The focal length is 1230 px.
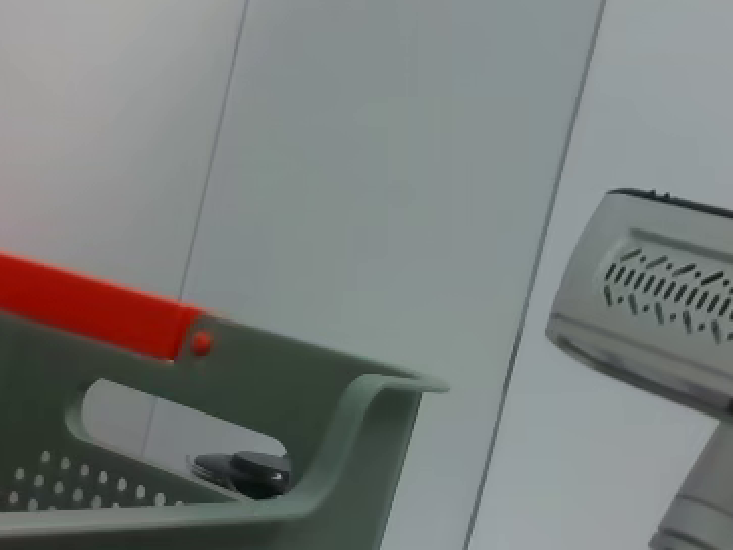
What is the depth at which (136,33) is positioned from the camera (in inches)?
23.14

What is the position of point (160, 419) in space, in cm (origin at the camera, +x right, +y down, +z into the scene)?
(-11.1, 7.8, 66.1)

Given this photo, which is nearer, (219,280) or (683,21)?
(219,280)

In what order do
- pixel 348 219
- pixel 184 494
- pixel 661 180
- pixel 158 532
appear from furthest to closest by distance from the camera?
1. pixel 661 180
2. pixel 348 219
3. pixel 184 494
4. pixel 158 532

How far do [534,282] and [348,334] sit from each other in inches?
9.19

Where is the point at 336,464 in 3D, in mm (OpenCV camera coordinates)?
(-8, 51, 330)

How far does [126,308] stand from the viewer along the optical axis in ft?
1.602

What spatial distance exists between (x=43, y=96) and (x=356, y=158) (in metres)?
0.237

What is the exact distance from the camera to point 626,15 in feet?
3.109

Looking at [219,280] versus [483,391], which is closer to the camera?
[219,280]

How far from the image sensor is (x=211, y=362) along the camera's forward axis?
1.528ft

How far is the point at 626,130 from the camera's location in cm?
93.9

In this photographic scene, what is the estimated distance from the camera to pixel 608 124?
0.946m

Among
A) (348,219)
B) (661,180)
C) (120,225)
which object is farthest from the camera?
(661,180)

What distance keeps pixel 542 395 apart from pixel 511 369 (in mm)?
32

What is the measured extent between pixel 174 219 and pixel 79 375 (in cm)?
15.5

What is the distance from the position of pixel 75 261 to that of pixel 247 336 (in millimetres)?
160

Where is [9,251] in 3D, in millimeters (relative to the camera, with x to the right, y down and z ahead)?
(-160, -10, 553)

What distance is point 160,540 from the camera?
281 millimetres

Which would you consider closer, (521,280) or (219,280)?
(219,280)

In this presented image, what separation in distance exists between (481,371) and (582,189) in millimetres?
161

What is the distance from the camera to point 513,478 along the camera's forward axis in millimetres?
955

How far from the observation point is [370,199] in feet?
2.508
